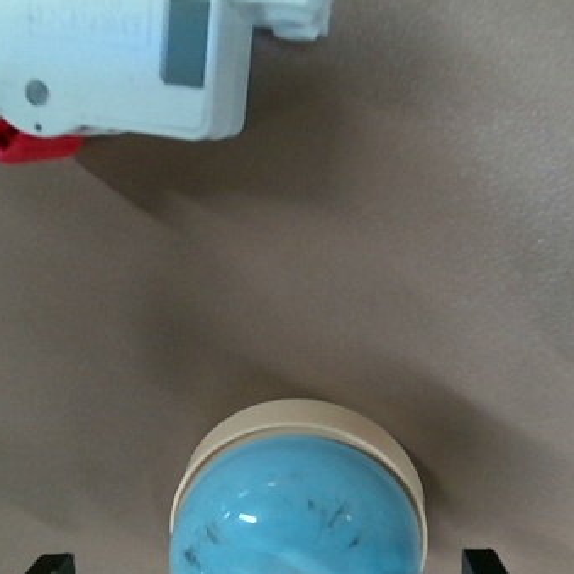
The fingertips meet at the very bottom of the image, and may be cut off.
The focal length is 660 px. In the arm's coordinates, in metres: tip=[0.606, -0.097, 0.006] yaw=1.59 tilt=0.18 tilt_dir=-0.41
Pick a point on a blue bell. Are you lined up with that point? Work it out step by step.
Blue bell: at (297, 540)
Going straight down, the gripper lands at: (268, 562)
Offset right in the picture: about 0.009 m
Offset up in the picture: about 0.023 m
Picture right, in the arm's axes = (cos(yaw), sin(yaw)) = (cos(1.59), sin(1.59)) = (-0.019, 1.000)
Picture up, in the arm's axes = (-sin(yaw), cos(yaw)) = (-1.000, -0.019)
Move = offset right * picture right + offset up * picture up = 0.009 * (-0.019, 1.000) + 0.023 * (-1.000, -0.019) = (-0.023, 0.009) m
New position = tip + move = (0.606, -0.097) + (-0.023, 0.009) = (0.583, -0.088) m
Length of the move = sqrt((-0.023)^2 + 0.009^2) = 0.025 m
Lined up (within 0.02 m)? 0.025 >= 0.02, so no
